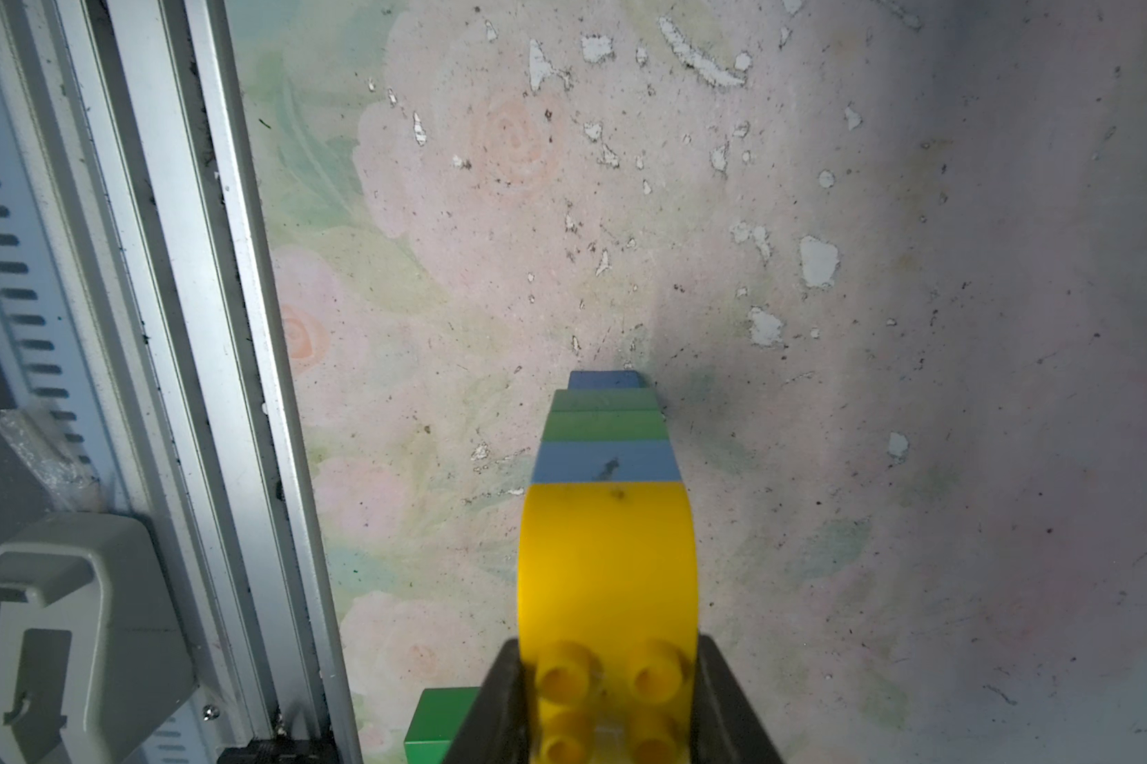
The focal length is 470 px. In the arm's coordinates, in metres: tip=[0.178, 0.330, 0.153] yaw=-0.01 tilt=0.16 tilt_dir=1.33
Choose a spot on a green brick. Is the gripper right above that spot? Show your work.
Green brick: at (570, 424)
Spot straight below the gripper: (598, 658)
Gap right in the image: about -0.006 m
Gap up in the image: about 0.031 m
Image right, in the arm's axes = (cos(yaw), sin(yaw)) = (cos(-0.01), sin(-0.01)) = (1.000, -0.010)
Image up, in the arm's axes = (-sin(yaw), cos(yaw)) = (0.010, 1.000)
Move = gap right * image right + gap up * image up = -0.006 * (1.000, -0.010) + 0.031 * (0.010, 1.000) = (-0.006, 0.031) m
Goal = tip + move = (0.178, 0.330) + (-0.006, 0.031) = (0.172, 0.361) m
Distance to move = sqrt((-0.006)^2 + 0.031^2) = 0.032 m
Lined up (within 0.02 m)? 0.032 >= 0.02, so no
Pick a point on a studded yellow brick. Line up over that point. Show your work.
Studded yellow brick: at (606, 553)
Spot straight below the gripper: (598, 658)
Gap right in the image: about 0.002 m
Gap up in the image: about 0.026 m
Image right, in the arm's axes = (cos(yaw), sin(yaw)) = (cos(-0.01), sin(-0.01)) = (1.000, -0.010)
Image up, in the arm's axes = (-sin(yaw), cos(yaw)) = (0.010, 1.000)
Move = gap right * image right + gap up * image up = 0.002 * (1.000, -0.010) + 0.026 * (0.010, 1.000) = (0.002, 0.026) m
Goal = tip + move = (0.178, 0.330) + (0.002, 0.026) = (0.180, 0.356) m
Distance to move = sqrt(0.002^2 + 0.026^2) = 0.026 m
Lined up before moving (within 0.02 m)? 0.026 >= 0.02, so no
